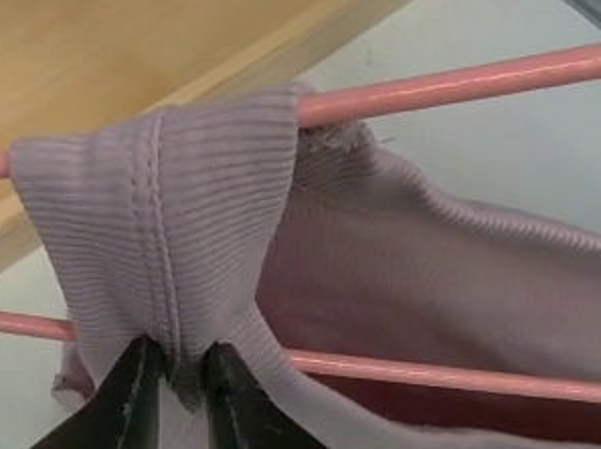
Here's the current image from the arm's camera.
Q1. Is distance camera to the spot at pixel x=67, y=79 smaller than 0.3 meters?
1. No
2. Yes
A1. 1

Q2. Please tell me the depth of the spot at pixel x=17, y=51 as seen from the camera.
1. 0.35 meters
2. 0.58 meters
A2. 2

Q3. Estimate the distance that separates the spot at pixel x=17, y=51 and the spot at pixel x=67, y=79.
1. 0.03 meters
2. 0.01 meters
3. 0.05 meters
A3. 3

Q4. Compute the depth of the spot at pixel x=27, y=94 in camera coordinates.
1. 1.14 meters
2. 0.56 meters
A4. 2

Q5. 0.47 meters — is the spot at pixel x=595, y=314 closer than that to the camera?
1. Yes
2. No
A5. 1

Q6. What depth does the camera see the spot at pixel x=162, y=270 at?
1. 0.37 meters
2. 0.26 meters
3. 0.19 meters
4. 0.13 meters
A6. 4

Q7. Of the spot at pixel x=262, y=55 and the spot at pixel x=272, y=409, which lies nearer to the camera?
1. the spot at pixel x=262, y=55
2. the spot at pixel x=272, y=409
A7. 2

